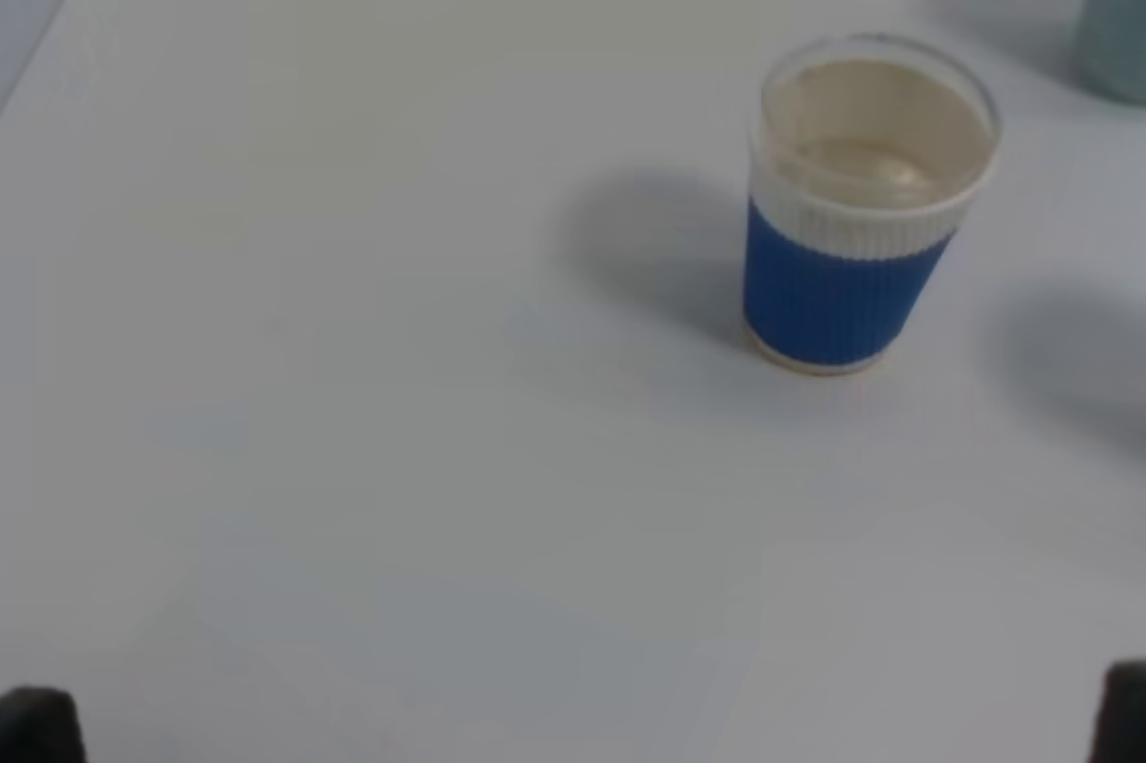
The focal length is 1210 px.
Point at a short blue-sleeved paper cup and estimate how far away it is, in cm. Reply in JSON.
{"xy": [876, 131], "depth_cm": 38.3}
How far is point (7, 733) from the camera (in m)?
0.109
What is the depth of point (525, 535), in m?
0.396
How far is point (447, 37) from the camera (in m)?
0.533
